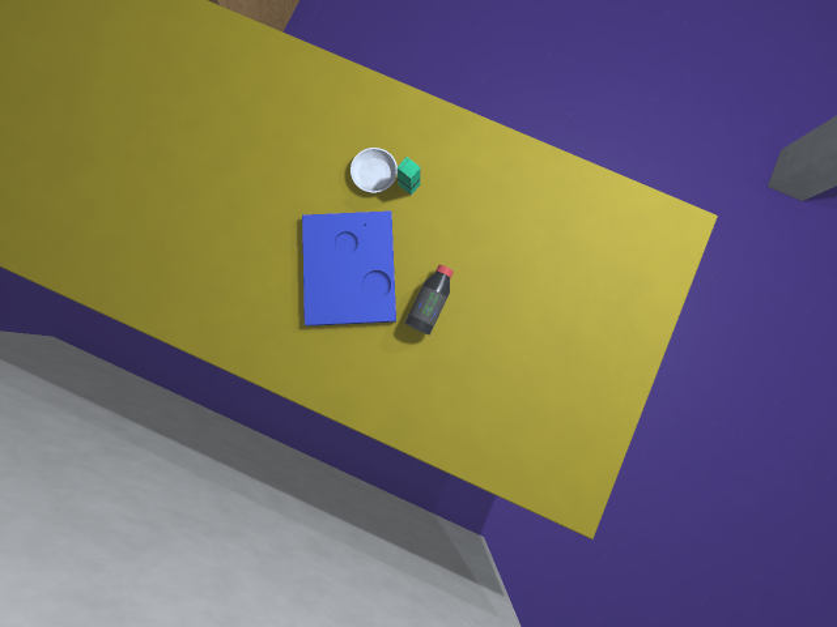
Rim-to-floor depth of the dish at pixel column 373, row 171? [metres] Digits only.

0.016

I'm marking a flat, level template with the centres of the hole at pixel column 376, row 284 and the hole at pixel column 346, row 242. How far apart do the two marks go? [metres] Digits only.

0.094

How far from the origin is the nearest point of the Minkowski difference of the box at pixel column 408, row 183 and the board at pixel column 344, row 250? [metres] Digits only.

0.051

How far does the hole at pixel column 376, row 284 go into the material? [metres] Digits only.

0.008

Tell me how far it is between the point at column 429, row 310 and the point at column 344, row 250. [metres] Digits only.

0.195

